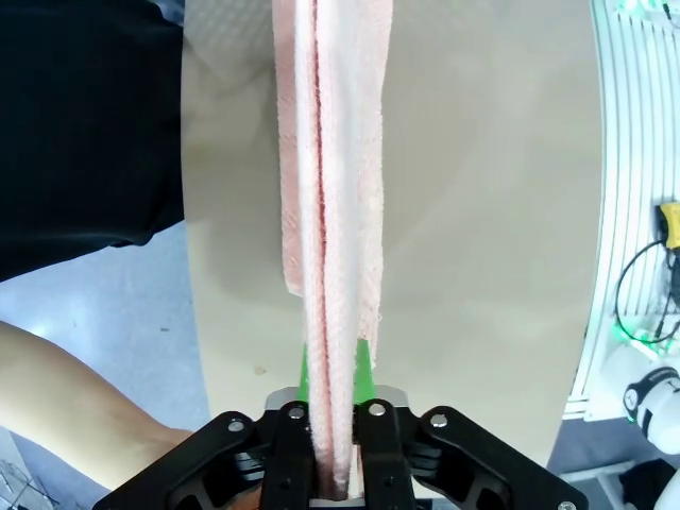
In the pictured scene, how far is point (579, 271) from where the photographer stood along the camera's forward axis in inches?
18.76

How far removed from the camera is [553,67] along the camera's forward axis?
418mm

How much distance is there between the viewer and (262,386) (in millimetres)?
584

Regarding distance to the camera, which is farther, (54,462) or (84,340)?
(54,462)

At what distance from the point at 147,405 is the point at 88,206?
68.01 inches

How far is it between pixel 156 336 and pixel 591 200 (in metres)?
1.74

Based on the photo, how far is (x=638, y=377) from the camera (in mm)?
529

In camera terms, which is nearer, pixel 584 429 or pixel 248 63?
pixel 248 63

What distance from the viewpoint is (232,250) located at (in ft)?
1.77

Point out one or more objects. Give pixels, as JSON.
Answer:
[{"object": "towel", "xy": [330, 160]}]

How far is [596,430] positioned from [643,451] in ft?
1.59

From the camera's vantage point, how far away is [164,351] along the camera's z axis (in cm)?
164.9

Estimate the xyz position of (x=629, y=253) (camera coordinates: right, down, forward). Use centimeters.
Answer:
(55.2, -1.5, 58.7)

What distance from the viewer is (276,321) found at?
0.55 meters

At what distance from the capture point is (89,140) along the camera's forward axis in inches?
14.74

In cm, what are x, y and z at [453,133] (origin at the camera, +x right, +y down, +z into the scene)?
(14.6, -16.4, 46.1)

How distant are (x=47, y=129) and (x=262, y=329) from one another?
15.81 inches
